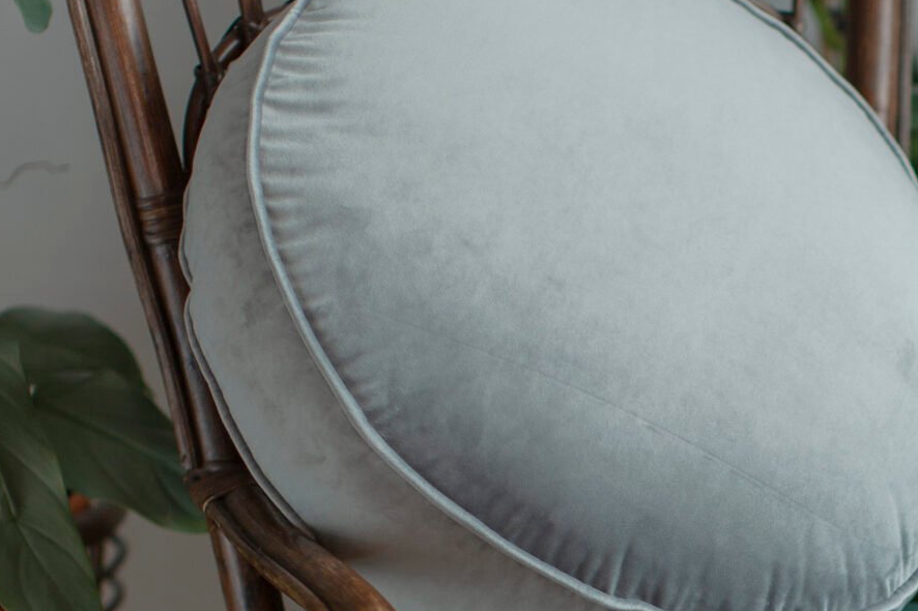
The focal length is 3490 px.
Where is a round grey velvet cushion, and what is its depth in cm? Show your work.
Position in the image: (582, 308)
Edges: (264, 37), (909, 594)
Span in pixels = √((909 − 264)² + (594 − 37)²) = 852 px
Physical span ≈ 43.4 cm
Distance from the camera = focal length × physical span ÷ span in pixels = 3490 × 43.4 ÷ 852 = 177.8 cm
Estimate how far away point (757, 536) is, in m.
1.786
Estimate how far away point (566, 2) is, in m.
1.841
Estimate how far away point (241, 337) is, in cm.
175.6
